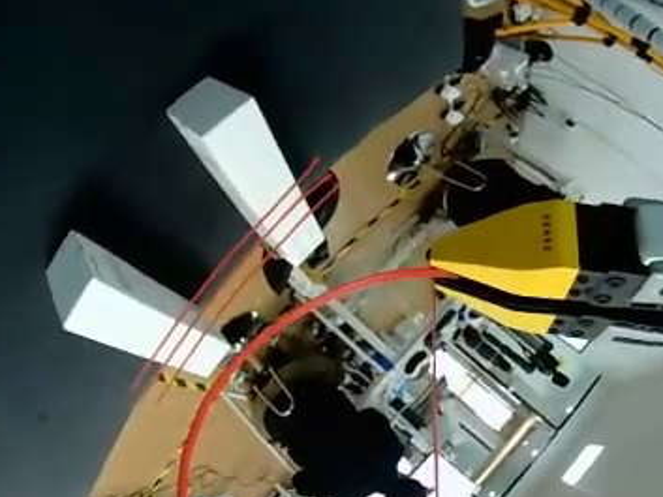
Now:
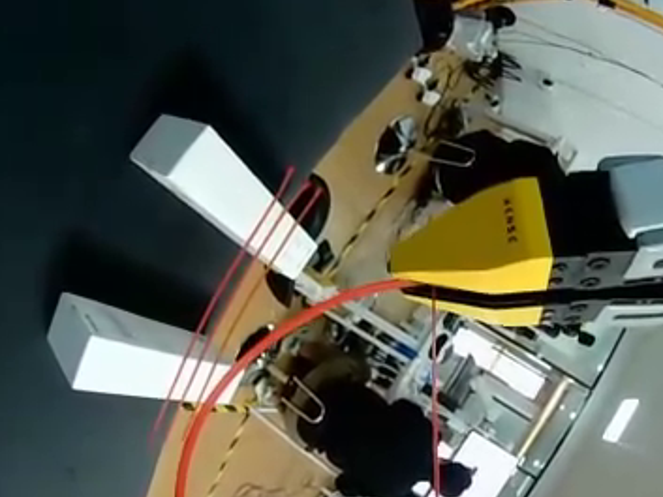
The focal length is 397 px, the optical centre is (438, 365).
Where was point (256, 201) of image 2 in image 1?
[278, 182]
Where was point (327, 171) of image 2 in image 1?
[343, 169]
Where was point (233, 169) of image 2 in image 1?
[265, 146]
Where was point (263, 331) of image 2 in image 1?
[247, 316]
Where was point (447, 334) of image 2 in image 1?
[427, 352]
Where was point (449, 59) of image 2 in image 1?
[480, 83]
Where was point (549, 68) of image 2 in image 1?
[574, 110]
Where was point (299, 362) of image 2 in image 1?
[276, 354]
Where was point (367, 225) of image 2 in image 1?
[366, 231]
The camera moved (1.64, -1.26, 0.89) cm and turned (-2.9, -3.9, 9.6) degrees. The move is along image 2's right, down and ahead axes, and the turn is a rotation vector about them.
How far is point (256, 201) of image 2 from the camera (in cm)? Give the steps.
In image 1: (278, 182)
Lens distortion: too large to triangulate
Depth ≈ 38.2 cm
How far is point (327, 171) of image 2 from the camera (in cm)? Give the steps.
In image 1: (343, 169)
Lens distortion: too large to triangulate
Depth ≈ 167.2 cm
